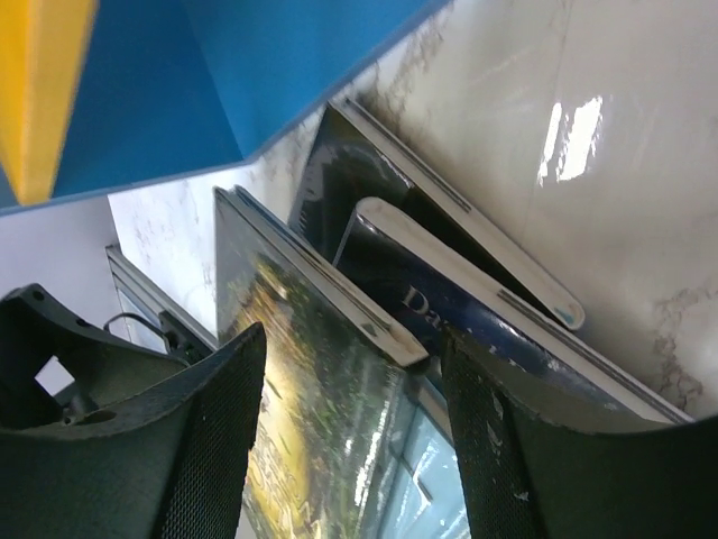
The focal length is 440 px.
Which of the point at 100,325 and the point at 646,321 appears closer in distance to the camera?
the point at 646,321

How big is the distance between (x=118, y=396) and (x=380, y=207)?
0.26m

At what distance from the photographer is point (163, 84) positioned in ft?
0.89

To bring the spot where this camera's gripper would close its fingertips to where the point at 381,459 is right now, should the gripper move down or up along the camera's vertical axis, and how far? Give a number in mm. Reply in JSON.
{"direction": "down", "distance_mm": 43}

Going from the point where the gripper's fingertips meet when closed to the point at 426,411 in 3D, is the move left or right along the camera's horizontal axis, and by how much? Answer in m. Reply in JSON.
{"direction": "right", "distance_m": 0.024}

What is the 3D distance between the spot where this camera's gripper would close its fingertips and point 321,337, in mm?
15

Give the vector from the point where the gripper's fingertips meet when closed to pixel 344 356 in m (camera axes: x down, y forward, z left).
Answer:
(0.008, -0.002, 0.002)

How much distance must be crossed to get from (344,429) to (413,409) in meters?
0.03

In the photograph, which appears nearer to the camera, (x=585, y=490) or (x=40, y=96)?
(x=585, y=490)

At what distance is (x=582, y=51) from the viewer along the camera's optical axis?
14.8cm

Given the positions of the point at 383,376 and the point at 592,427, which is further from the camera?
the point at 383,376

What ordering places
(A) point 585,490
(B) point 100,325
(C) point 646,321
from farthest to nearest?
(B) point 100,325, (C) point 646,321, (A) point 585,490

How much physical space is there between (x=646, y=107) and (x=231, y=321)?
203 millimetres

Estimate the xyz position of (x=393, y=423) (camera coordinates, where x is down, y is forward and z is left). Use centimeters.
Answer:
(4.8, 13.7, -1.1)

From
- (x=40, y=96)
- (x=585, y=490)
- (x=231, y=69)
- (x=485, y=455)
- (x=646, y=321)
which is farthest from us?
(x=231, y=69)

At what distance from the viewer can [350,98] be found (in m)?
0.23

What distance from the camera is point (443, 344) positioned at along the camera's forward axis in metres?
0.14

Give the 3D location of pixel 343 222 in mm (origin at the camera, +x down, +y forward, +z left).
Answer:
(-25, 228, 7)

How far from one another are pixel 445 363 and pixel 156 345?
0.63 metres

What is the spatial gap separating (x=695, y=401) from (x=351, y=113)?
0.601 ft

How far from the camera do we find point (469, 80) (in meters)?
0.18

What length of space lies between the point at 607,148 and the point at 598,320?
67 millimetres

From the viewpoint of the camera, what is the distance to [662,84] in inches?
5.35

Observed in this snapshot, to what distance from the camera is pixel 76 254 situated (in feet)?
2.25

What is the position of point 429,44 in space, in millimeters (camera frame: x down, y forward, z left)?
(-98, 188, -31)

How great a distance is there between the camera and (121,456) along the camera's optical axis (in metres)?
0.06

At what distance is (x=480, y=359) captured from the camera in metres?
0.11
